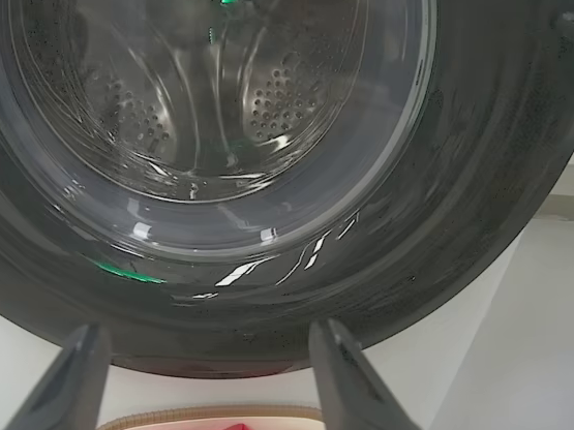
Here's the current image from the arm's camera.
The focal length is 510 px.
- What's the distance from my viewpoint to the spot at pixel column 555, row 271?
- about 123.9 cm
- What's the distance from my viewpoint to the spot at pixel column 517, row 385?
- about 84.0 cm
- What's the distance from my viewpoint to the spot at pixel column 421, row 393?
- about 49.2 cm
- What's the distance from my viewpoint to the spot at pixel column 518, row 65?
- about 38.1 cm
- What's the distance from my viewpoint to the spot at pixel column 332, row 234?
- about 43.8 cm
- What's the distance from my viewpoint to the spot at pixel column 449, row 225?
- about 42.8 cm
